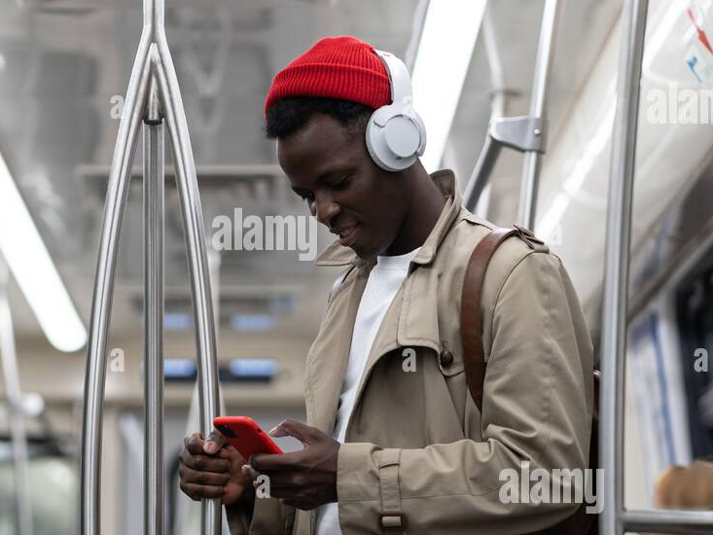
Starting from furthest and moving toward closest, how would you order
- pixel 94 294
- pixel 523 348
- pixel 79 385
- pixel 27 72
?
1. pixel 79 385
2. pixel 27 72
3. pixel 94 294
4. pixel 523 348

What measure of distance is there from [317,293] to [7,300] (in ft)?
5.36

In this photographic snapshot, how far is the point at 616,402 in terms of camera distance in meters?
1.69

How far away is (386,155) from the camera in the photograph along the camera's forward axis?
1.73 metres

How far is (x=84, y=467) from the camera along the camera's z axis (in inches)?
76.0

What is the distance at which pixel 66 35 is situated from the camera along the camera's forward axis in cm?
368

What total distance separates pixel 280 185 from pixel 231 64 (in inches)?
47.3

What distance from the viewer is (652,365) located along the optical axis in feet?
17.0

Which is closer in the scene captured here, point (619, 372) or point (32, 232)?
point (619, 372)

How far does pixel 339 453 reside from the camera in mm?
1593

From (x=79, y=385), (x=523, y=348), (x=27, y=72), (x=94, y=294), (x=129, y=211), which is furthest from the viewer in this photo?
(x=79, y=385)

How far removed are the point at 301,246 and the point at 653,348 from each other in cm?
153

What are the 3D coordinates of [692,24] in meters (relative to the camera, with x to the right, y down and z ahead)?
(0.79, -0.57, 3.30)

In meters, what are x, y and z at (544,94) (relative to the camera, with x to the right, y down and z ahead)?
(0.39, -0.36, 2.90)

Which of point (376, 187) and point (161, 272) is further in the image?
point (161, 272)

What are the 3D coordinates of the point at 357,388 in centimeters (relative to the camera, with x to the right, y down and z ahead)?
(0, 15, 169)

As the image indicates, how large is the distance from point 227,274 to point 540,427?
17.3 ft

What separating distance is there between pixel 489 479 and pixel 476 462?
0.08 feet

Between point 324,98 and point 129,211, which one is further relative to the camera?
point 129,211

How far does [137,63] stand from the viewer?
81.4 inches

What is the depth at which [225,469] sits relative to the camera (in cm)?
180

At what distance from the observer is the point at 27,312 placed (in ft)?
24.9

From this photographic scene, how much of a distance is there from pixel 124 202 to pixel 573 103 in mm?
2386
